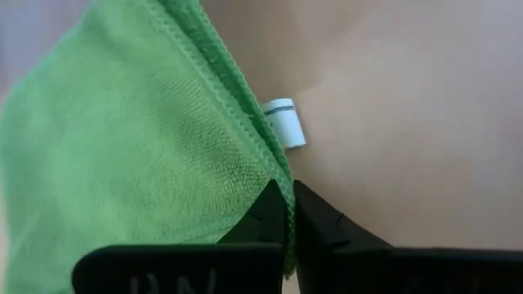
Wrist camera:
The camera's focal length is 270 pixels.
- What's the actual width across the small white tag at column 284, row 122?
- 1.1 cm wide.
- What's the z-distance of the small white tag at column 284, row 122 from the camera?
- Around 10.9 cm.
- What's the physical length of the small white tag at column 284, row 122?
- 2.2 cm.
